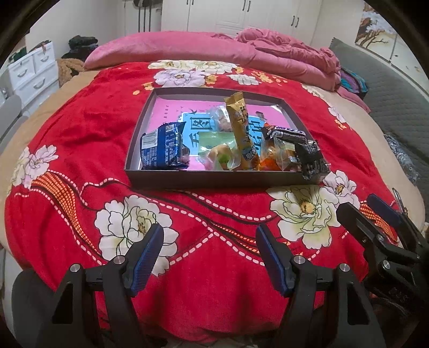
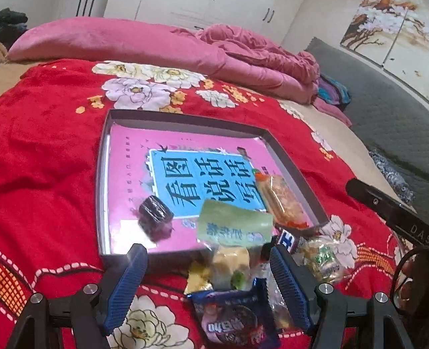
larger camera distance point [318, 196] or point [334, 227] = point [318, 196]
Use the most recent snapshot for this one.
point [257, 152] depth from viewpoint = 37.9 cm
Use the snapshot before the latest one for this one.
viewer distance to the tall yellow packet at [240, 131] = 19.0 cm
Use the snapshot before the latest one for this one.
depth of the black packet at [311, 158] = 18.8 cm
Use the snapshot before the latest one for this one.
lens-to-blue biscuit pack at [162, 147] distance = 18.4 cm
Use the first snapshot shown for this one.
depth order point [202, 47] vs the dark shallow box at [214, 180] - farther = point [202, 47]
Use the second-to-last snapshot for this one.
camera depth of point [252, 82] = 39.1 cm
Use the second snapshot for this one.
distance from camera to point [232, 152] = 34.9 cm
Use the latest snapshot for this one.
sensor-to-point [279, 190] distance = 28.2 cm
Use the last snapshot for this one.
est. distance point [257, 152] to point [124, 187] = 25.0 cm
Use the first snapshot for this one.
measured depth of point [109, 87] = 33.9 cm
